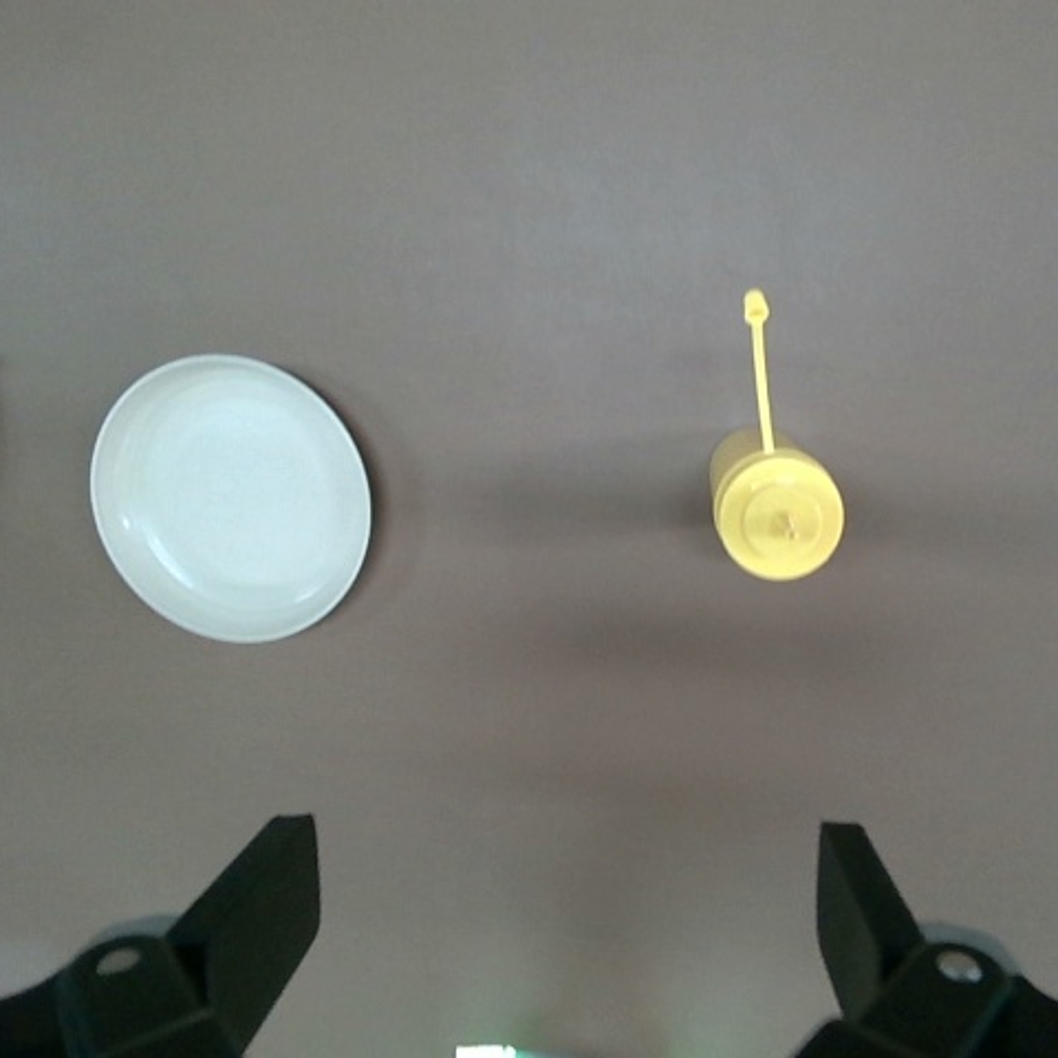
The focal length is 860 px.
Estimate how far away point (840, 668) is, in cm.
60.3
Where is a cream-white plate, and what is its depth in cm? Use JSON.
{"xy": [232, 494], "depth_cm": 60.0}
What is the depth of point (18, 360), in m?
0.60
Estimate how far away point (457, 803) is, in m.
0.64
